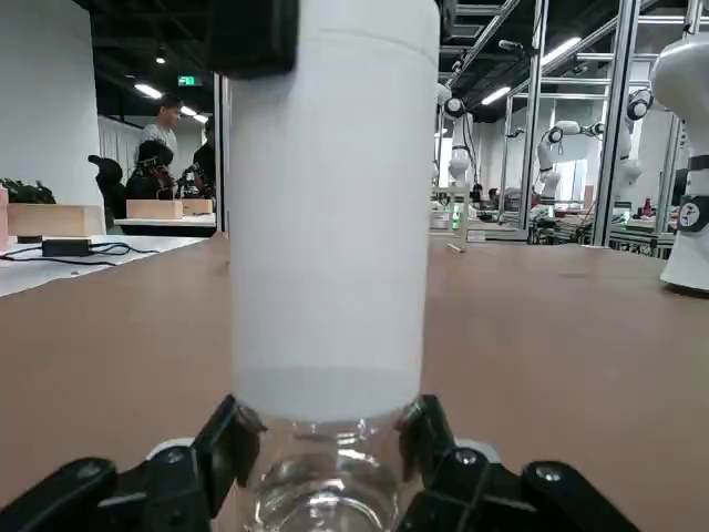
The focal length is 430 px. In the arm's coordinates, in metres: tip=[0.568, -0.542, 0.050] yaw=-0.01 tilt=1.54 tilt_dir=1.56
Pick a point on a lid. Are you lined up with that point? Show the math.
Lid: pixel (330, 212)
Where the gripper would land, going straight down: below the image
Offset right in the image ~ 0.001 m
Offset up in the image ~ -0.046 m (measured parallel to the ground, though from here the point appears above the landing spot)
Image right, in the arm's axes = (cos(yaw), sin(yaw)) = (cos(-0.01), sin(-0.01)) = (1.000, -0.010)
Image up, in the arm's axes = (-sin(yaw), cos(yaw)) = (0.010, 1.000)
Move = offset right * image right + offset up * image up = 0.001 * (1.000, -0.010) + (-0.046) * (0.010, 1.000) = (0.001, -0.046) m
Target = tip + move = (0.568, -0.542) + (0.001, -0.046) = (0.569, -0.588) m
Length of the move = sqrt(0.001**2 + (-0.046)**2) = 0.046 m
Lined up (within 0.02 m)? 0.046 >= 0.02, so no
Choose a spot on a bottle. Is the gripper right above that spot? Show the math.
Bottle: pixel (328, 492)
Where the gripper would land, going straight down: below the image
Offset right in the image ~ 0.001 m
Offset up in the image ~ -0.040 m (measured parallel to the ground, though from here the point appears above the landing spot)
Image right, in the arm's axes = (cos(yaw), sin(yaw)) = (cos(-0.01), sin(-0.01)) = (1.000, -0.010)
Image up, in the arm's axes = (-sin(yaw), cos(yaw)) = (0.010, 1.000)
Move = offset right * image right + offset up * image up = 0.001 * (1.000, -0.010) + (-0.040) * (0.010, 1.000) = (0.001, -0.040) m
Target = tip + move = (0.568, -0.542) + (0.001, -0.040) = (0.569, -0.582) m
Length of the move = sqrt(0.001**2 + (-0.040)**2) = 0.040 m
Lined up (within 0.02 m)? 0.040 >= 0.02, so no
